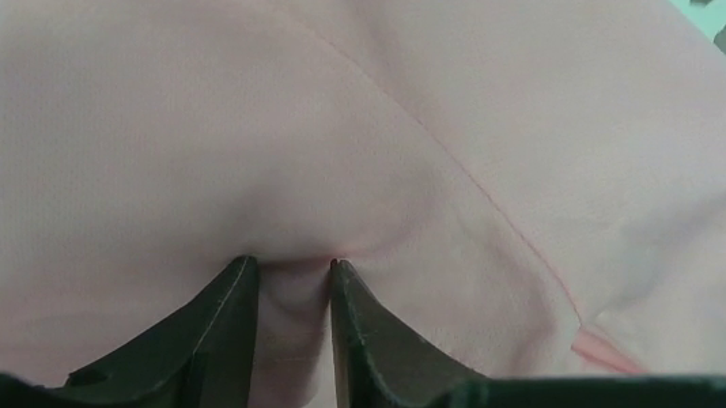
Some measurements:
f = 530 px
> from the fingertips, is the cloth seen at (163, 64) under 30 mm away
no
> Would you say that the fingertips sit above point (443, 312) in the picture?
yes
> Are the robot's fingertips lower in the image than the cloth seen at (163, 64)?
yes
